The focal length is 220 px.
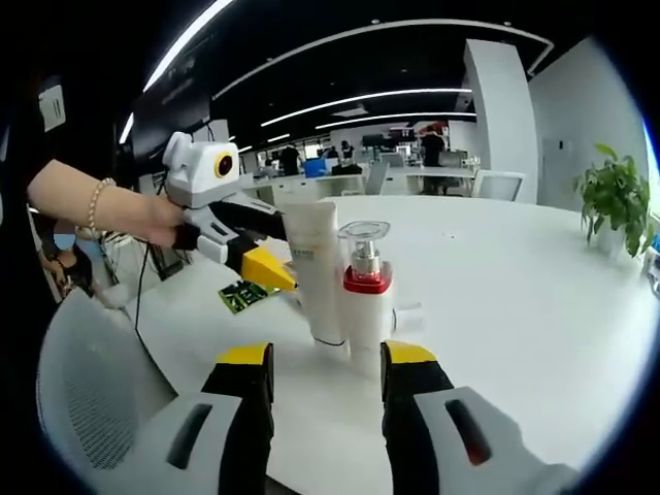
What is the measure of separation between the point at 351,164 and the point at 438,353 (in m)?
2.757

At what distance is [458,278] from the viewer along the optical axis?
0.348 meters

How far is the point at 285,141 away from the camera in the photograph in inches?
208.73

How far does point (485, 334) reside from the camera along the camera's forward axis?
21.9 cm

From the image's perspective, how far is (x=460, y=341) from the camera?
0.735 ft

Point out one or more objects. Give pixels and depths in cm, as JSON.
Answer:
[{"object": "pump bottle", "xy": [366, 299], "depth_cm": 17.0}, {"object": "green card", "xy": [239, 297], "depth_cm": 40.4}, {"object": "tube", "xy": [315, 273], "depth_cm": 20.1}]

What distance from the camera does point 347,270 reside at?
185mm

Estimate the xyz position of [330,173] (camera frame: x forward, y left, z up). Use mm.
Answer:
(2832, -52, 1010)

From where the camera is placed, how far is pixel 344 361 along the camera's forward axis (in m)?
0.240

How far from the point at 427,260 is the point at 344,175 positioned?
7.643ft

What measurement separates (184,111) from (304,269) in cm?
74.8

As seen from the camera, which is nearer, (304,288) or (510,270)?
(304,288)

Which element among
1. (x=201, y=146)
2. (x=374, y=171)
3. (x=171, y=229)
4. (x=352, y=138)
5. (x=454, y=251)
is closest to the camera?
(x=201, y=146)

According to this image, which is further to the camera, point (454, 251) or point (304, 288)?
point (454, 251)

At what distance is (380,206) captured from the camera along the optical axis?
910 mm

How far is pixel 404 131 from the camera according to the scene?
4431 mm

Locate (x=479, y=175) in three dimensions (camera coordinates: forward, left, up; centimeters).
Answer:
(87.1, -77.7, 37.1)

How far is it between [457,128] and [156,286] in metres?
6.485
